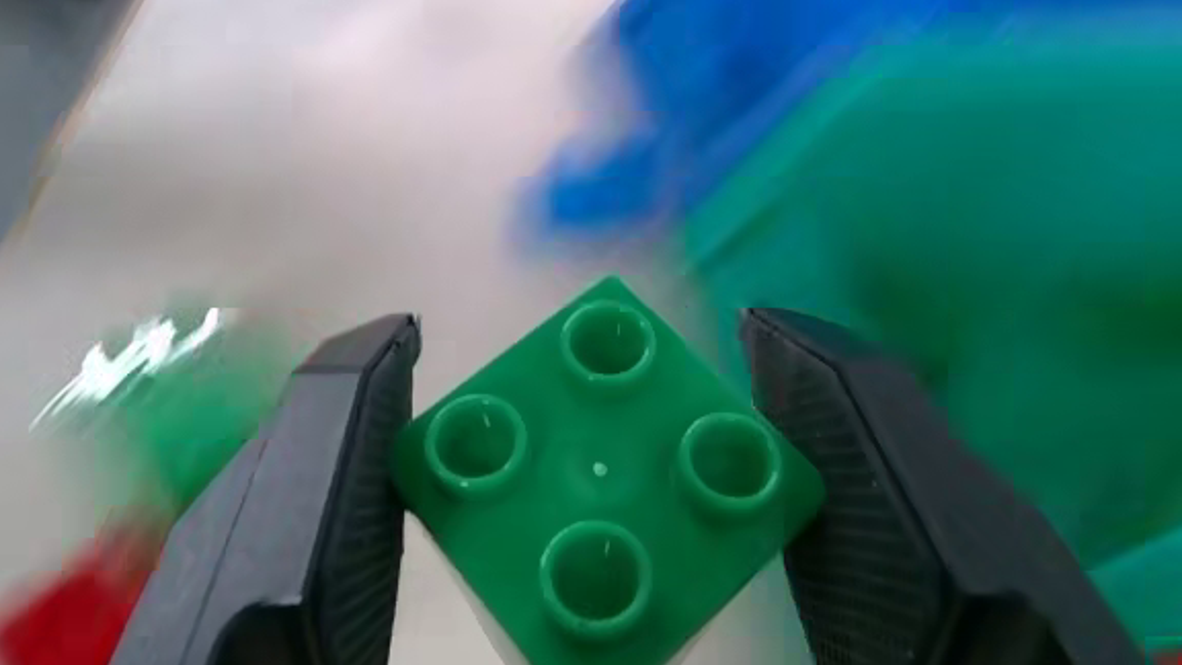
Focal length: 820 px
Could you tell me the width of the square green block in cm? A rough figure will do. Digits only.
Answer: 3
